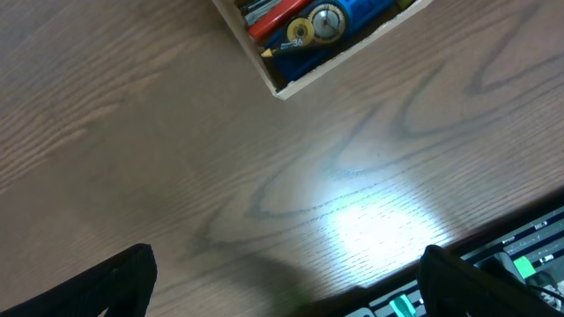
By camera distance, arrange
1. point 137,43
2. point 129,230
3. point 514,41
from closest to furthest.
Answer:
1. point 514,41
2. point 137,43
3. point 129,230

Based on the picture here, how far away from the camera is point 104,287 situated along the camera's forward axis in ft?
0.233

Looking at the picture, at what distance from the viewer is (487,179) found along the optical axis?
1.120 ft

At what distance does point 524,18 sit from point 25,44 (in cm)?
61.7

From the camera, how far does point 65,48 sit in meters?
0.376

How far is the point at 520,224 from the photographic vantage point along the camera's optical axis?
33.1cm

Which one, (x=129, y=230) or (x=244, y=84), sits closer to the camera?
(x=244, y=84)

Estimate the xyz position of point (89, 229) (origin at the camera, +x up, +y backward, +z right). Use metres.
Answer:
(-0.103, -0.413, -0.284)

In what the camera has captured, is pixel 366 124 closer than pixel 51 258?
Yes

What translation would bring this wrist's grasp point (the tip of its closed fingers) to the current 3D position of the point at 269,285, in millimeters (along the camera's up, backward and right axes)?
(-141, -298, -20)

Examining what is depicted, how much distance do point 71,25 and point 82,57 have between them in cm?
4.3

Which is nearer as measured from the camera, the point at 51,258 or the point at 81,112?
the point at 81,112

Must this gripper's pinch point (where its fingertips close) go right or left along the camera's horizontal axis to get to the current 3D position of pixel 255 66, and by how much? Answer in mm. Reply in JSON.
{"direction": "left", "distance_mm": 35}

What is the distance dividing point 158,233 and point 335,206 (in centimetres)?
24.9

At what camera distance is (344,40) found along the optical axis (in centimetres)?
31.0

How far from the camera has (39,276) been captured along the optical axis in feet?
1.425

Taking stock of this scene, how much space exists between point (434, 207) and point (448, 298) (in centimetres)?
30.9

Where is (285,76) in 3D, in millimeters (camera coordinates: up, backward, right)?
(98, -340, 1)

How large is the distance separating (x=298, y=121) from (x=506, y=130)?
9.61 inches

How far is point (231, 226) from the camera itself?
1.270 feet

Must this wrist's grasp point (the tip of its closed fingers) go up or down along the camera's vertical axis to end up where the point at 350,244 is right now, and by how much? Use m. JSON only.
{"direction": "down", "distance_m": 0.077}

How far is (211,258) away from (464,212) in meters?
0.336

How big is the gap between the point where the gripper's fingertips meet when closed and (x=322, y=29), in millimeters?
267

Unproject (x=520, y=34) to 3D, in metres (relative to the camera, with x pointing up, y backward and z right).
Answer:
(0.139, -0.316, 0.263)

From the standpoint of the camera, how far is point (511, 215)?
344 mm

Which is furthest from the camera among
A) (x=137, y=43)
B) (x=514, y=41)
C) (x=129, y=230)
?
(x=129, y=230)

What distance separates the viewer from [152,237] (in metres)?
0.403
